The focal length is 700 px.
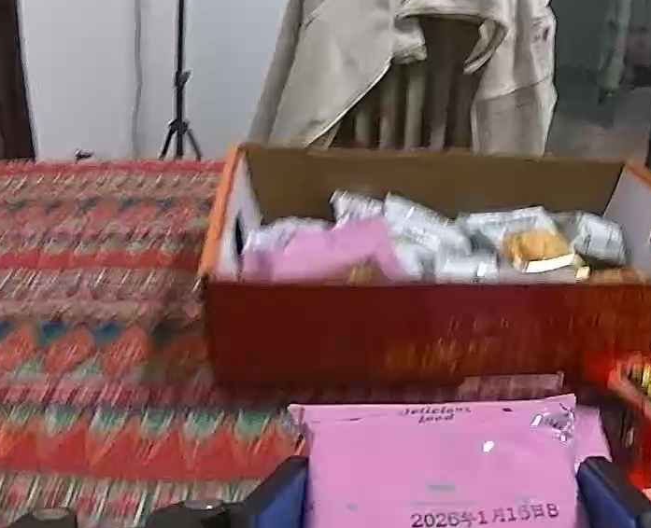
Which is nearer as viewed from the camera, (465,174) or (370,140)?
(465,174)

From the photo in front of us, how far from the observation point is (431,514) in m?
0.124

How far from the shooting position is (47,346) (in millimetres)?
387

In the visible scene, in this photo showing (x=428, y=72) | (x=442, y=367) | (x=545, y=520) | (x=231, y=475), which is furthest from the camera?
(x=428, y=72)

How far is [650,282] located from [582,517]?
0.813ft

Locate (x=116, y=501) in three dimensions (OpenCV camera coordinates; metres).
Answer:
(-0.093, 0.100, 0.280)

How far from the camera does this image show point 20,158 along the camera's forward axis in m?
1.106

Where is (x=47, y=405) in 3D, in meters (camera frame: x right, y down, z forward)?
(-0.147, 0.070, 0.338)

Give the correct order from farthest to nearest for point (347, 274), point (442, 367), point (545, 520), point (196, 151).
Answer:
1. point (196, 151)
2. point (347, 274)
3. point (442, 367)
4. point (545, 520)

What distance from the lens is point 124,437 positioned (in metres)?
0.320

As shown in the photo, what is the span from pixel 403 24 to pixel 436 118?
19.7cm

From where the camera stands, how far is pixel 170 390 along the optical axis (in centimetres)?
35.5

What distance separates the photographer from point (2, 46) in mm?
1028

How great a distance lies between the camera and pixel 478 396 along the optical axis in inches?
13.97

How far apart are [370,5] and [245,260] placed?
930 mm

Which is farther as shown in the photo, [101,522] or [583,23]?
[583,23]

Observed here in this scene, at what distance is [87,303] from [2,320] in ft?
0.190

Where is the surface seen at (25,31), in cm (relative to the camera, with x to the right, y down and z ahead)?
(-56.0, -42.1, 114.6)

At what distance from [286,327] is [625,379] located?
0.563 ft

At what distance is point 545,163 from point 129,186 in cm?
36.6

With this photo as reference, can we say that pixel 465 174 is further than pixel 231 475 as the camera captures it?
Yes

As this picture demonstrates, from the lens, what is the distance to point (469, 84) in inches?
51.03

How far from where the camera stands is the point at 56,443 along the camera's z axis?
312 millimetres
